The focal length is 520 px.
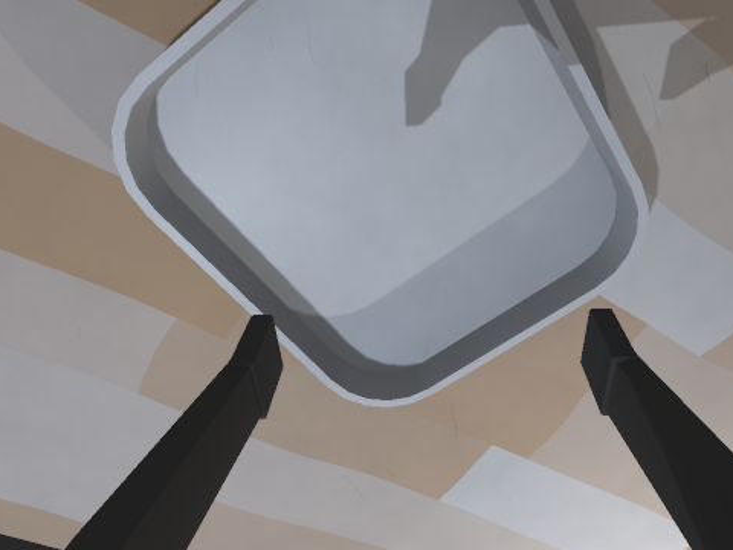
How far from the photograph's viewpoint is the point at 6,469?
31.7cm

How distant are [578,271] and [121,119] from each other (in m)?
0.208

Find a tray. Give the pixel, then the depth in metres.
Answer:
[385,179], 0.232 metres

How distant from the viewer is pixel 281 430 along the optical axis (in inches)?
12.00

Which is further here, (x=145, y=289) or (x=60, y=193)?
(x=145, y=289)

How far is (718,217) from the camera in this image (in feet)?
0.795

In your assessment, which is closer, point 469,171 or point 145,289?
point 469,171

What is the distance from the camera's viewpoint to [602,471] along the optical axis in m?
0.324

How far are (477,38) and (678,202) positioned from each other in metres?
0.127

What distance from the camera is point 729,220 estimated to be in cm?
24.3

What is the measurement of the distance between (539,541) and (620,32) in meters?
0.324

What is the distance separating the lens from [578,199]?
236mm

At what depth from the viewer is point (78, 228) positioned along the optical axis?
24.7cm

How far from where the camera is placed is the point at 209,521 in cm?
34.0

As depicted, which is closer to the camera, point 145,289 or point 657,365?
point 145,289

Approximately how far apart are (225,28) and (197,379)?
0.176m

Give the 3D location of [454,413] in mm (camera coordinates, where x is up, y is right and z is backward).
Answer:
(-81, 52, -300)

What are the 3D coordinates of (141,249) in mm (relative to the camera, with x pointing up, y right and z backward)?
(12, -104, -252)
